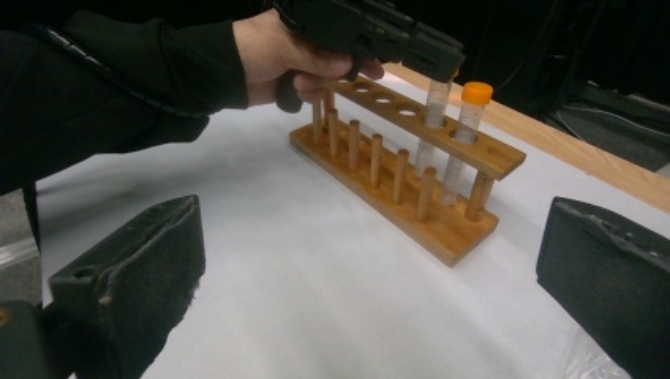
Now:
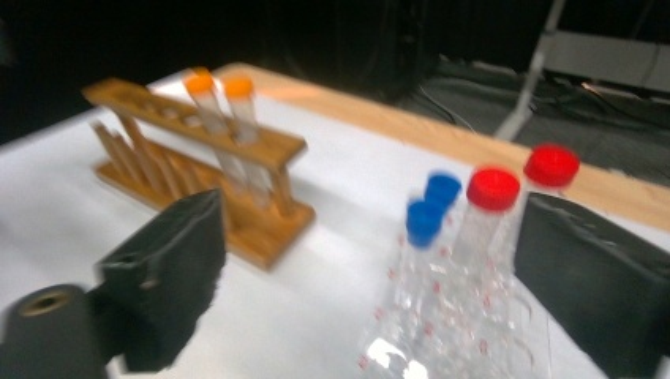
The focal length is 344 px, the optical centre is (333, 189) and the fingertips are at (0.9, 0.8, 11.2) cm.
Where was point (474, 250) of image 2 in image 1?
out of view
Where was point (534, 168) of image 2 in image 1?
out of view
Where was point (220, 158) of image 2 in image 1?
[420, 149]
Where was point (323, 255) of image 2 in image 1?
[505, 265]
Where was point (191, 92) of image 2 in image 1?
[429, 87]
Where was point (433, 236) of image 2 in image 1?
out of view
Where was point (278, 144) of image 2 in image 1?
[502, 153]
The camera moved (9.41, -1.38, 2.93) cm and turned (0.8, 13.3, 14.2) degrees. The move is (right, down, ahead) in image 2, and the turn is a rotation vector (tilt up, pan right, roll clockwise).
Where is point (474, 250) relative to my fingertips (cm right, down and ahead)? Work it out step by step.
In image 1: out of view, so can't triangulate
Depth ≈ 17.5 cm
Right of the camera = (x - centre x) · depth / focal length = (474 - 333) · 17.5 / 344 = 7.2 cm
Down from the camera = (y - centre y) · depth / focal length = (250 - 189) · 17.5 / 344 = 3.1 cm
Offset = (right, down, depth) - fingertips = (7.2, 3.1, 17.5) - (0.9, 0.8, 11.2) = (6.3, 2.3, 6.3) cm
Between the fingers? no
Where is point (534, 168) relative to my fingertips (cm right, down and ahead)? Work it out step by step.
In image 1: out of view, so can't triangulate
Depth ≈ 15.9 cm
Right of the camera = (x - centre x) · depth / focal length = (534 - 333) · 15.9 / 344 = 9.3 cm
Down from the camera = (y - centre y) · depth / focal length = (168 - 189) · 15.9 / 344 = -1.0 cm
Offset = (right, down, depth) - fingertips = (9.3, -1.0, 15.9) - (0.9, 0.8, 11.2) = (8.4, -1.8, 4.7) cm
Between the fingers? no
